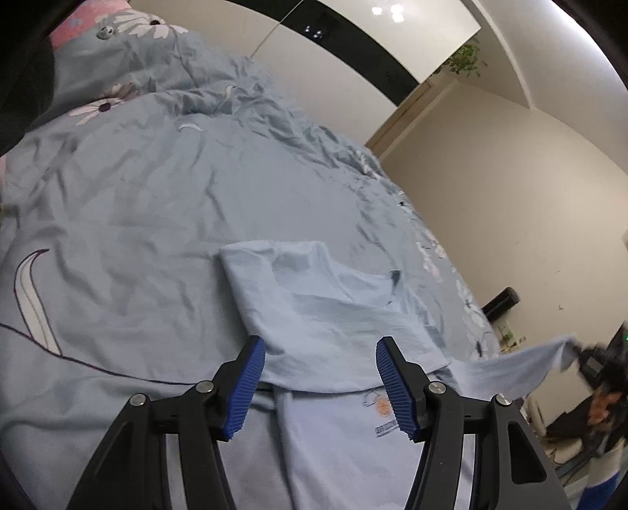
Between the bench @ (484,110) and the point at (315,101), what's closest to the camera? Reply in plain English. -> I can't spot any bench.
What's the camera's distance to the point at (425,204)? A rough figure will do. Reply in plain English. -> I'd estimate 232 cm.
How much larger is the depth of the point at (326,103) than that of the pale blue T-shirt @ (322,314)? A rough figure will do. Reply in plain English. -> Roughly 103 cm farther from the camera.
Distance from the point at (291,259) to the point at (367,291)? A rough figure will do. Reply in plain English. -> It comes to 13 cm.
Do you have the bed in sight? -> yes
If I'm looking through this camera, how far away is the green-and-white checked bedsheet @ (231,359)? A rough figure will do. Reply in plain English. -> I can't tell, because I don't see any green-and-white checked bedsheet.
